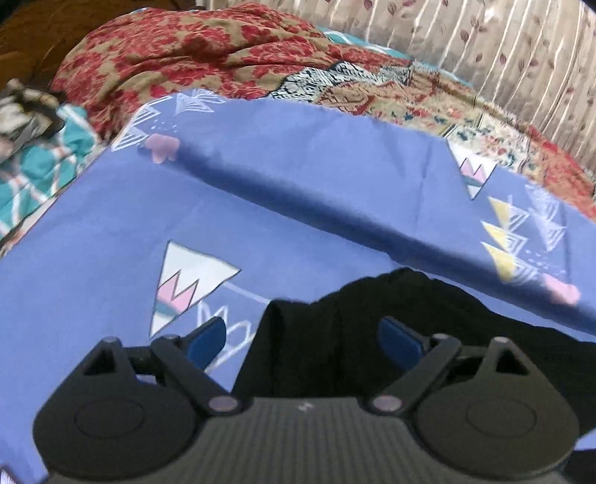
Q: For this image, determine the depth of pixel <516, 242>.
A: Approximately 263 mm.
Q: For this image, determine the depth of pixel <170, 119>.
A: Approximately 354 mm.
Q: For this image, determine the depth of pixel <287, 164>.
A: Approximately 307 mm.
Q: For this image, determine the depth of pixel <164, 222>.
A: Approximately 276 mm.
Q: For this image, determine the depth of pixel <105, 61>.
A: Approximately 321 mm.
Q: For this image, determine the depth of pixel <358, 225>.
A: Approximately 284 mm.
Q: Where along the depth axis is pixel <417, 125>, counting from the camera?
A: Approximately 329 mm.
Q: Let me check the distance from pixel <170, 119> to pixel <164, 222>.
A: Approximately 197 mm.
